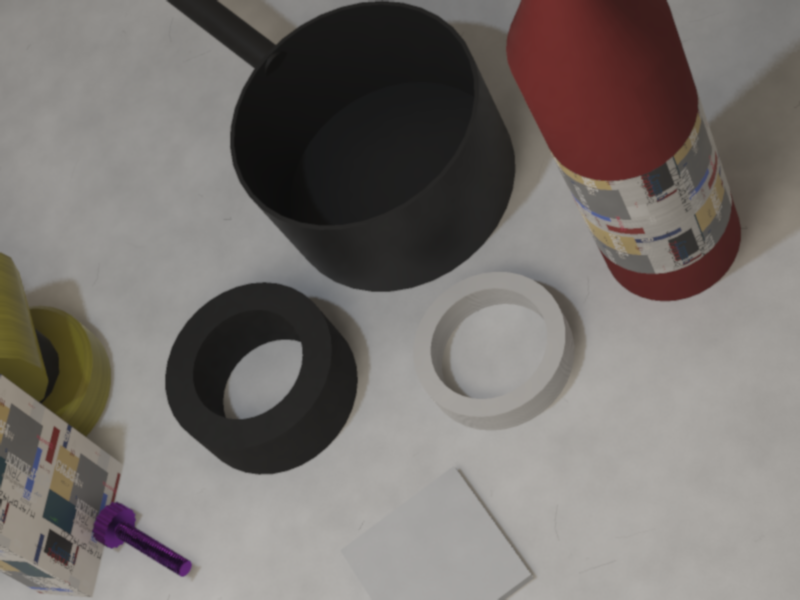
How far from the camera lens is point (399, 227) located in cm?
104.7

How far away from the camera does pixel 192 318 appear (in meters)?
1.105

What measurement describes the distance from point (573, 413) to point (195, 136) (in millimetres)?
374

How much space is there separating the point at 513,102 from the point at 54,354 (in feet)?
1.169

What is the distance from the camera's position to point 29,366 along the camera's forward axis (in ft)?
3.490

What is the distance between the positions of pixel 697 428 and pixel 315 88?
1.187ft

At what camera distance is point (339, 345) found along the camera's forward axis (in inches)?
42.49

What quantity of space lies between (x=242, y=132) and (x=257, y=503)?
0.800ft

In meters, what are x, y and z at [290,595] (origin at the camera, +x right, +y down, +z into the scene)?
(-0.068, 0.184, 1.050)

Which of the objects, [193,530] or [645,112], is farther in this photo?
[193,530]

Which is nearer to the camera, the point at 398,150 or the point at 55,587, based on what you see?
the point at 55,587

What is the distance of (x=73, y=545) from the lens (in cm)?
107.3

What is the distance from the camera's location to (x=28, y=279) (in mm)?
1227

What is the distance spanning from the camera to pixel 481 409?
3.395 feet

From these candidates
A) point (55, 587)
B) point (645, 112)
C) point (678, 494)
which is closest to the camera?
point (645, 112)

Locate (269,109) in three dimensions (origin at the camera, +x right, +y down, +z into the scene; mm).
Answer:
(-88, -129, 1141)

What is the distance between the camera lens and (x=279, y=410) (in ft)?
3.456

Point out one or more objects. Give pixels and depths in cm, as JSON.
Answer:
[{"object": "bolt", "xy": [124, 529], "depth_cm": 108.7}]
